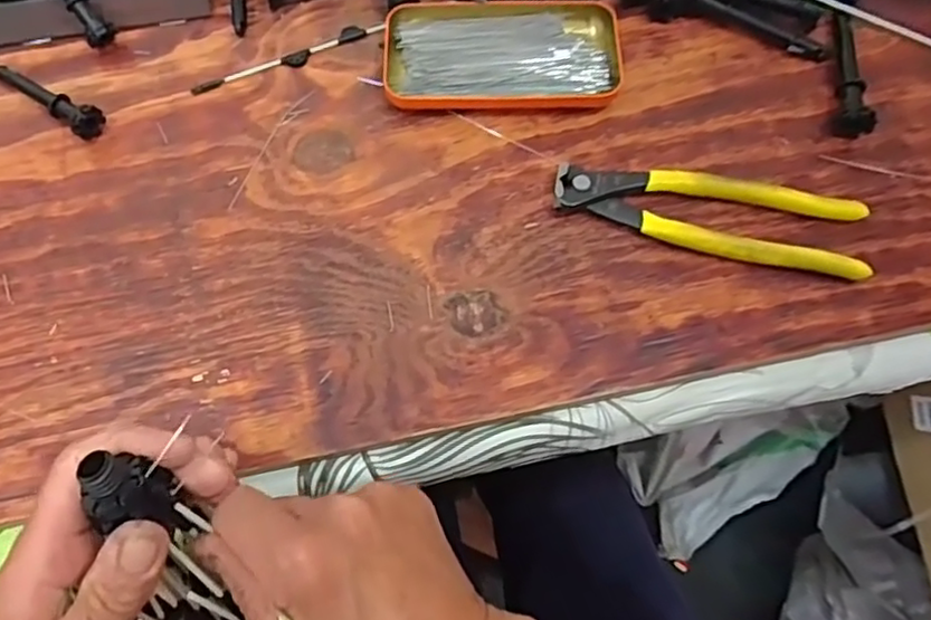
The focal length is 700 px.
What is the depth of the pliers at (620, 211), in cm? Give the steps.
Edges: (557, 208), (865, 262)
Actual span parallel to the image plane ≈ 17.1 cm
Span in pixels = √((865 − 557)² + (262 − 208)²) = 313 px
Depth = focal length × actual span ÷ span in pixels = 700 × 17.1 ÷ 313 = 38.2 cm
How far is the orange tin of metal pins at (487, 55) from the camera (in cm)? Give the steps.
Edges: (383, 56), (622, 53)
Actual span parallel to the image plane ≈ 14.9 cm
Span in pixels = √((622 − 383)² + (56 − 53)²) = 239 px
Depth = focal length × actual span ÷ span in pixels = 700 × 14.9 ÷ 239 = 43.6 cm
